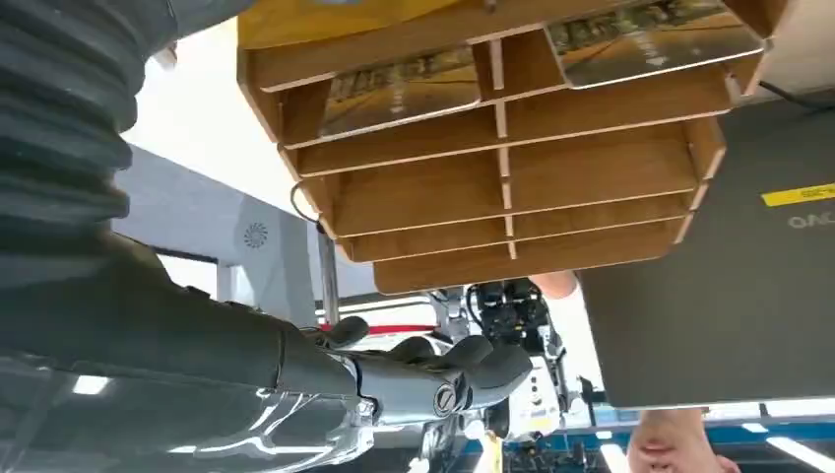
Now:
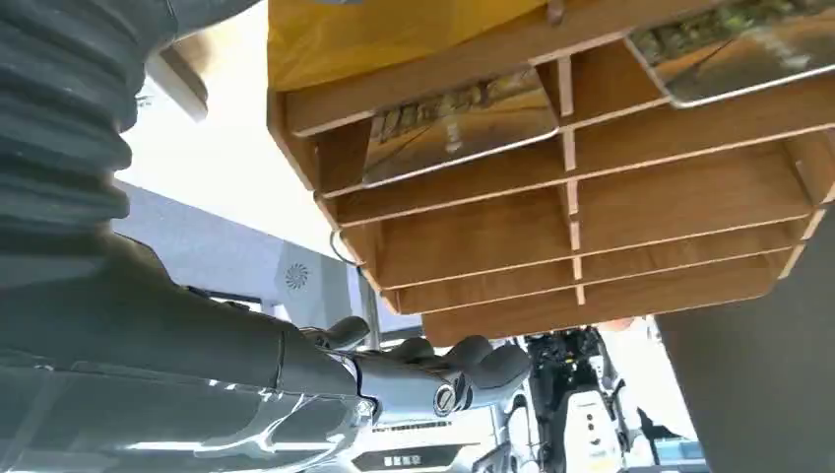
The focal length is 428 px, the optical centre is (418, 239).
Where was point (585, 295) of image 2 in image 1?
[516, 250]
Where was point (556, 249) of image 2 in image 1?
[491, 208]
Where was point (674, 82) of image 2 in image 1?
[572, 69]
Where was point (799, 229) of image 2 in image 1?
[689, 200]
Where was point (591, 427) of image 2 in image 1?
[534, 389]
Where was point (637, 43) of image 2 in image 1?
[552, 34]
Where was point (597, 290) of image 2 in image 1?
[526, 246]
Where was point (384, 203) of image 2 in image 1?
[340, 157]
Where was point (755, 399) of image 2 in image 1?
[649, 343]
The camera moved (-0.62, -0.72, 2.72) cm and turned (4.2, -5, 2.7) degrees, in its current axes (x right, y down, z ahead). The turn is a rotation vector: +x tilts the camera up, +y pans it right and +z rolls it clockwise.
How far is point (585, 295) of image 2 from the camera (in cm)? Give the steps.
Match in image 1: (516, 250)
Lens distortion: small
With the camera's turn undone = (516, 250) rotated by (-4.2, 5, -2.7) degrees = (558, 277)
Shift in x = 558 - 585 = -27 px
Pixels from centre = 558 - 418 = 140 px
Depth = (focal length * move right - pixels from centre * move ahead) / shift = (428 * (-0.62) - 140 * 2.72) / (-27) = (-265.36 - 380.8) / (-27) = -646.16 / (-27) = 23.9 cm
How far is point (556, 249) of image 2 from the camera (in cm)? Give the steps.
Match in image 1: (491, 208)
Lens distortion: small
With the camera's turn undone = (491, 208) rotated by (-4.2, 5, -2.7) degrees = (529, 235)
Shift in x = 529 - 556 = -27 px
Pixels from centre = 529 - 418 = 111 px
Depth = (focal length * move right - pixels from centre * move ahead) / shift = (428 * (-0.62) - 111 * 2.72) / (-27) = (-265.36 - 301.92) / (-27) = -567.28 / (-27) = 21.0 cm
